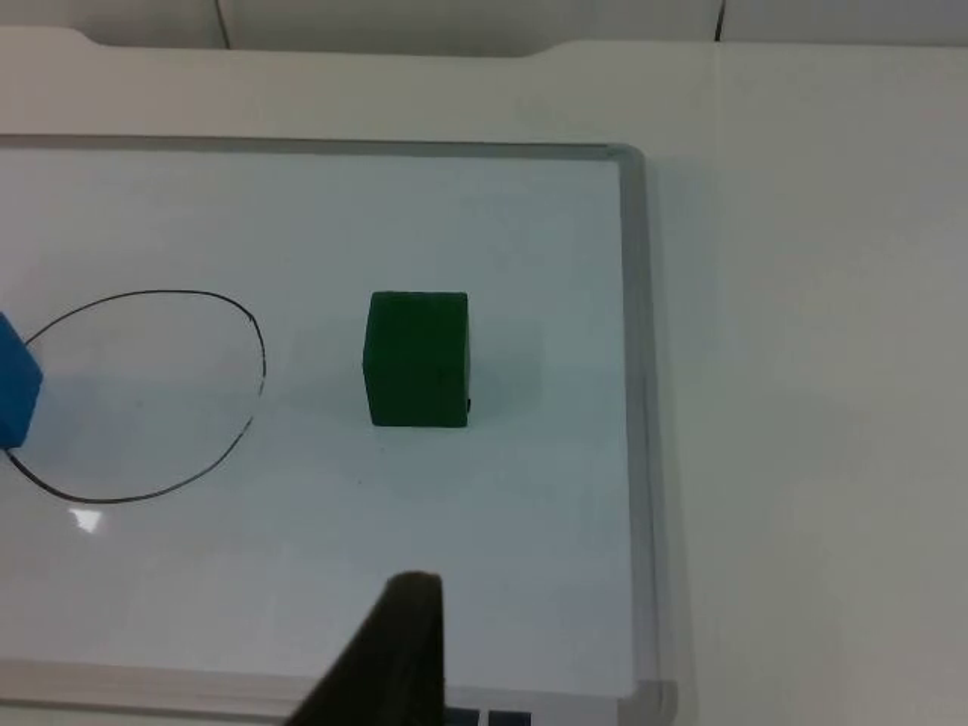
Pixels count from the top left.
Left/right direction to push the whiteboard @ 250,570 to the green cube @ 418,331: right.
Vertical direction in the photo, the whiteboard @ 250,570 to the green cube @ 418,331: up.
